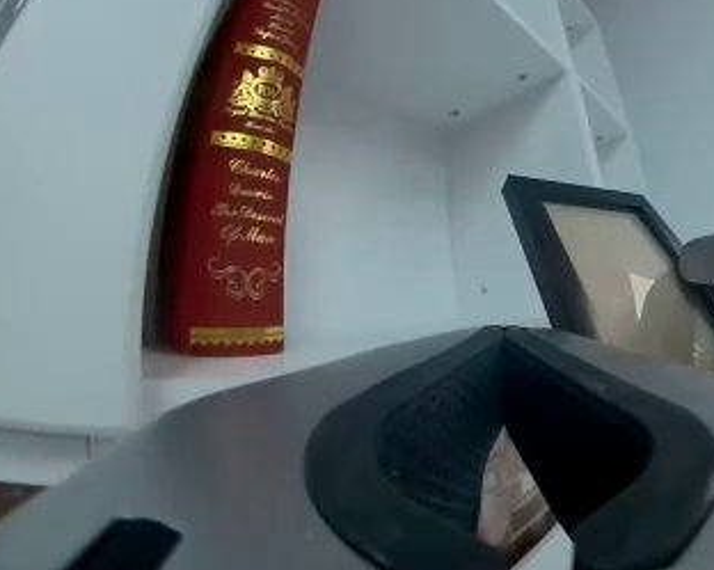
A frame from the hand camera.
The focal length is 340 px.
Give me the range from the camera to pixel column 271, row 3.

18.6cm

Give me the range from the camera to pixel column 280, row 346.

19.6cm

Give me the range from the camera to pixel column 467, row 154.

47.9cm

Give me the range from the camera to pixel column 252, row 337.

18.3cm

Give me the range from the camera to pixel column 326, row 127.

41.3cm

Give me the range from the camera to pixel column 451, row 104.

43.6cm

